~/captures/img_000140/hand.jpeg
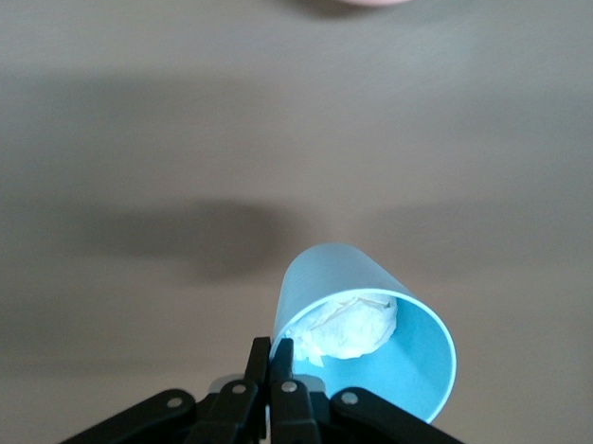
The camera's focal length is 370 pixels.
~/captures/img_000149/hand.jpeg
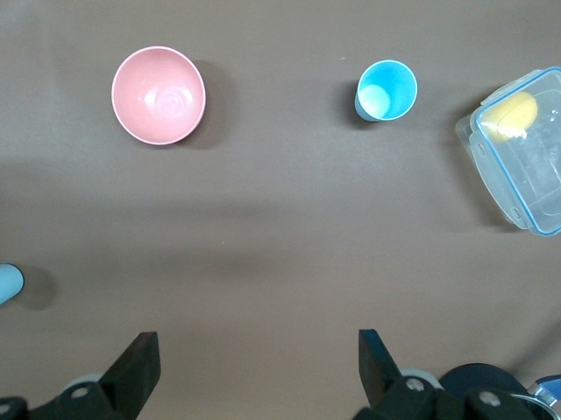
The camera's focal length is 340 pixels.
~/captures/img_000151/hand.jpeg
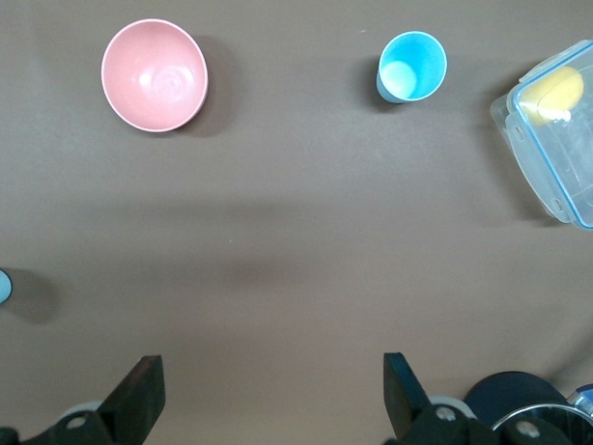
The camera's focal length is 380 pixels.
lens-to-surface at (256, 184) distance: 0.53 meters
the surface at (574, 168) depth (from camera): 0.46 meters
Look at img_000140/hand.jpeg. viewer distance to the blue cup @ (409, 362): 0.18 meters
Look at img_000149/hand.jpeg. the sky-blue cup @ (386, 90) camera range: 0.51 meters
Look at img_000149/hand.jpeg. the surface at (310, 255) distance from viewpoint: 0.55 meters
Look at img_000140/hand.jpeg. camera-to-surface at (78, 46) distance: 0.24 meters
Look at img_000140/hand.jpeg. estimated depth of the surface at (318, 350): 0.19 meters
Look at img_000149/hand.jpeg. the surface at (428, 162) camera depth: 0.52 meters
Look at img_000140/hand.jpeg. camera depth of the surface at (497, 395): 0.40 meters
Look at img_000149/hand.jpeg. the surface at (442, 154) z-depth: 0.52 meters
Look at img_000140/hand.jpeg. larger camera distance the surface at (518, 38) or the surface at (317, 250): the surface at (518, 38)
